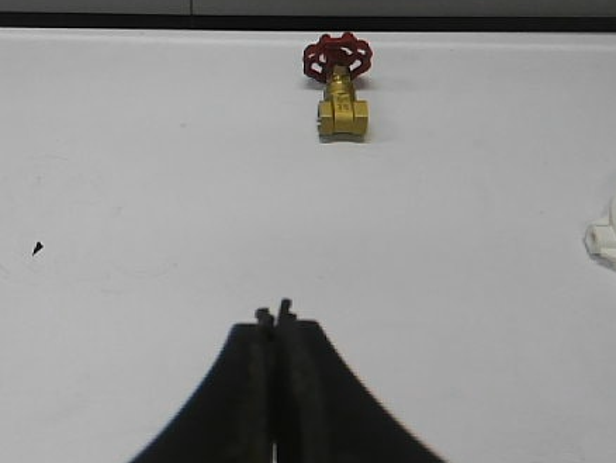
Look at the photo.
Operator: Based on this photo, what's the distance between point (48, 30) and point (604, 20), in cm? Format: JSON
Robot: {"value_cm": 46.1}
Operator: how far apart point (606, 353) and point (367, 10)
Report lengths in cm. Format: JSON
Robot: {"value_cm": 32.5}
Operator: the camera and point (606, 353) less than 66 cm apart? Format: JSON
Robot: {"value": true}
